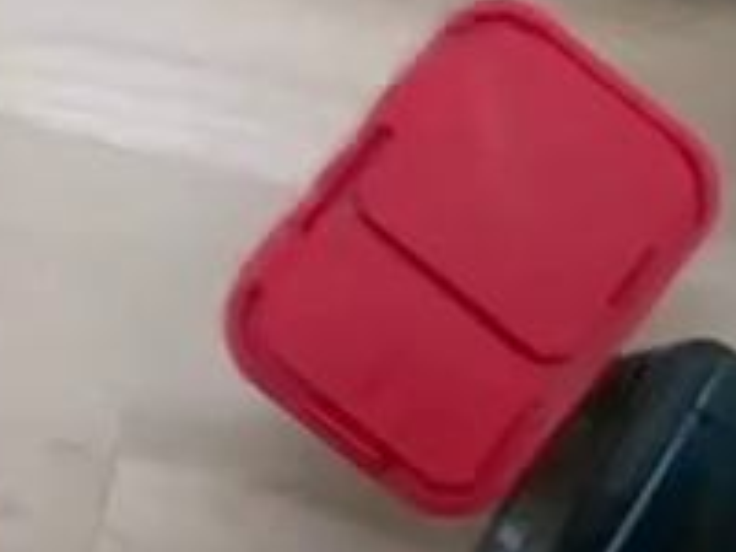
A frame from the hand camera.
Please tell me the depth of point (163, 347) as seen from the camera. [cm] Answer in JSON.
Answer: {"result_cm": 24.3}
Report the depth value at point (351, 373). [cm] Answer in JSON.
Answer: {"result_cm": 16.1}
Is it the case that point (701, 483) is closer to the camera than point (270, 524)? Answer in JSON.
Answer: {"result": true}
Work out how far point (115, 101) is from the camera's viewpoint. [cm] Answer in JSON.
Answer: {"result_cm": 24.8}
